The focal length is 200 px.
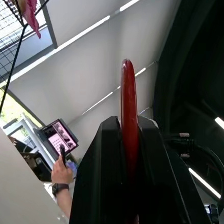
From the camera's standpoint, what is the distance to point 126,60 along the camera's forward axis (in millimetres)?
89

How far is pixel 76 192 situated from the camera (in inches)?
2.40

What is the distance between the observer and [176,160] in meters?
0.07

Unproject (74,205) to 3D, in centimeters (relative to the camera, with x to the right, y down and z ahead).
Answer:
(-1.1, 2.8, 5.9)

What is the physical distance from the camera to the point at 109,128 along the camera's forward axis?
0.08 m

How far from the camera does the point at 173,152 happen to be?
71 mm

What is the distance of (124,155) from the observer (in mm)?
71

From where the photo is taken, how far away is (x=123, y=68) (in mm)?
86

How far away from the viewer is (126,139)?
0.241ft

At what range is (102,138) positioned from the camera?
0.07m
